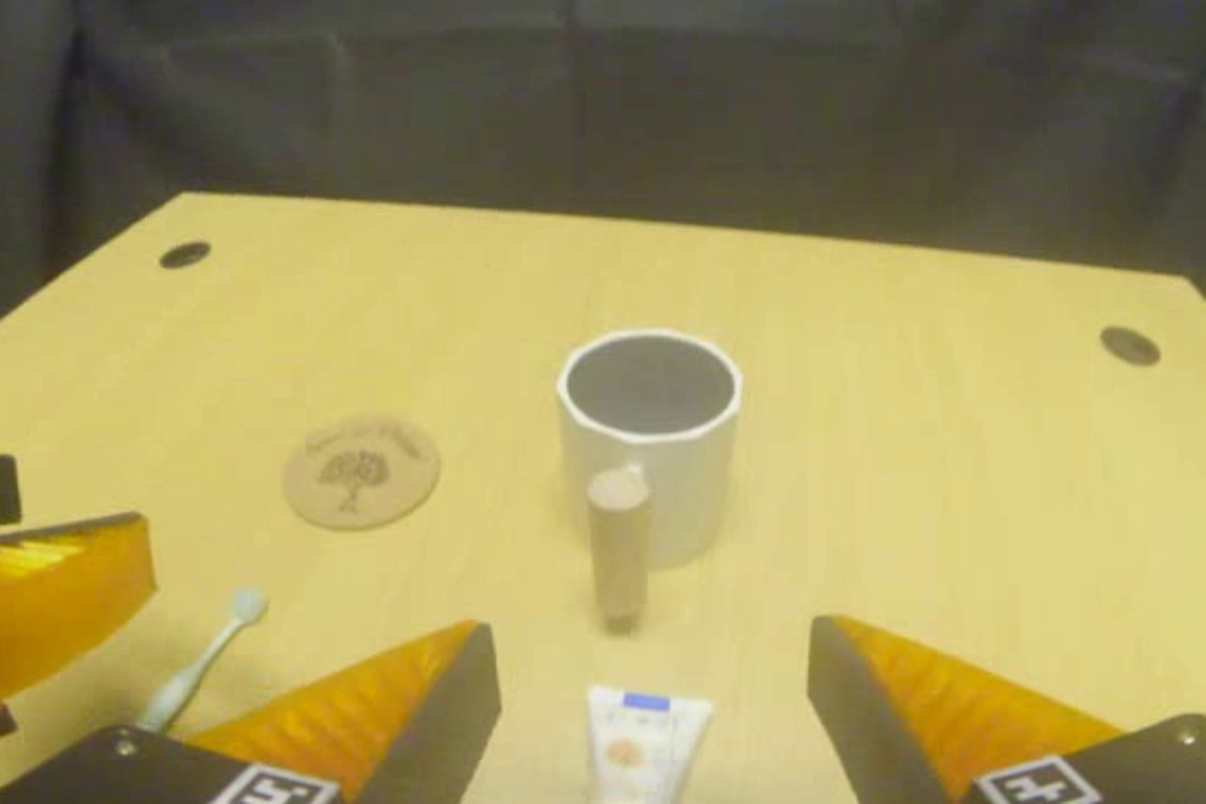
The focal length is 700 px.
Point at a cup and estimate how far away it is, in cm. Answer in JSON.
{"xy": [651, 387], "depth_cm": 34.0}
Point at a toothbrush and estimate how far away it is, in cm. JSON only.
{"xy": [251, 600], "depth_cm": 26.0}
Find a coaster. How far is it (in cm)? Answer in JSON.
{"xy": [359, 469], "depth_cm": 34.7}
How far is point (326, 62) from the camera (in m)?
0.724
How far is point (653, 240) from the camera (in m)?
0.634
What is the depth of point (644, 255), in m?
0.607
